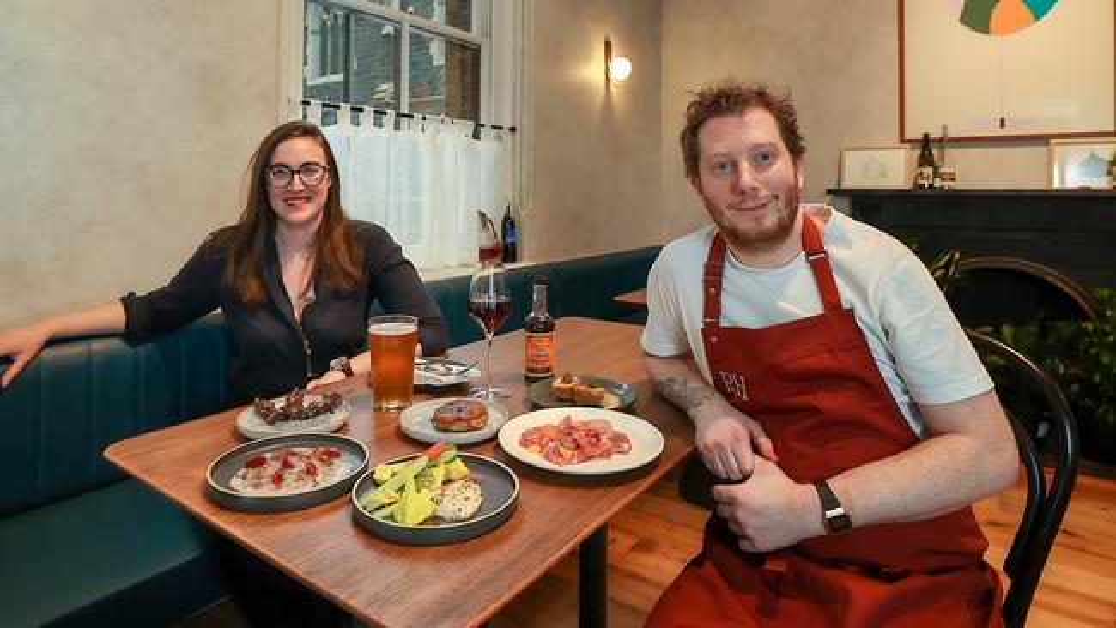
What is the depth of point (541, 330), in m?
1.633
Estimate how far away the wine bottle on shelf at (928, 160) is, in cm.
407.0
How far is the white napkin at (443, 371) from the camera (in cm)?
163.4
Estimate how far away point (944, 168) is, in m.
4.035
